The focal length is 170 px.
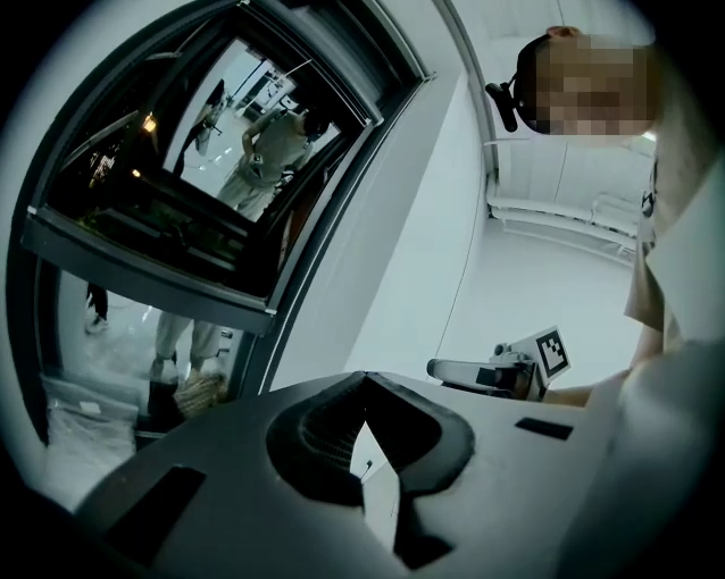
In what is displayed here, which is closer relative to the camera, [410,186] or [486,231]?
[410,186]

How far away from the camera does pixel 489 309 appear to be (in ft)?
4.680

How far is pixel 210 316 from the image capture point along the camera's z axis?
342mm

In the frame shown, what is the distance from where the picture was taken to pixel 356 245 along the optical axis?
426 mm

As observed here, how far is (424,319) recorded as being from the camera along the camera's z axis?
60.3 centimetres

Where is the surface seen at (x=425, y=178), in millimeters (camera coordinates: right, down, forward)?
(159, -281, 377)

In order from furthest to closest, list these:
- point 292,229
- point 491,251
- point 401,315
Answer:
point 491,251 > point 292,229 > point 401,315

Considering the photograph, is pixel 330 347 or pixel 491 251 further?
pixel 491 251

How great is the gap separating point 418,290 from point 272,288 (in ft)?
1.390

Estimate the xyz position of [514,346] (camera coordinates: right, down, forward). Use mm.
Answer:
(230, 87, 204)

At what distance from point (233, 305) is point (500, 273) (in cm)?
204.4

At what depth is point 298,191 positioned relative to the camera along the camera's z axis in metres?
0.606

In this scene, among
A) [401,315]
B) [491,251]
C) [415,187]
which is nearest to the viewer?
[415,187]

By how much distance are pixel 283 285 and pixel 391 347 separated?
0.350 m

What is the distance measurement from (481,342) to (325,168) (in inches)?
69.33

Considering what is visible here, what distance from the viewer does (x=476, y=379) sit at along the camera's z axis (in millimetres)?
169

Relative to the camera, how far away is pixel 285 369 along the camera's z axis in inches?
17.41

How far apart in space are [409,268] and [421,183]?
0.213 meters

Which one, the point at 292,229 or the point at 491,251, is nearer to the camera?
the point at 292,229

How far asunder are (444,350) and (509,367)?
43.93 inches

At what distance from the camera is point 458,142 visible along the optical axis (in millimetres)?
522

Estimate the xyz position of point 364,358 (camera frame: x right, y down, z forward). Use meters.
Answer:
(0.004, 0.154, 0.369)

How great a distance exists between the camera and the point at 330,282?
0.441 meters
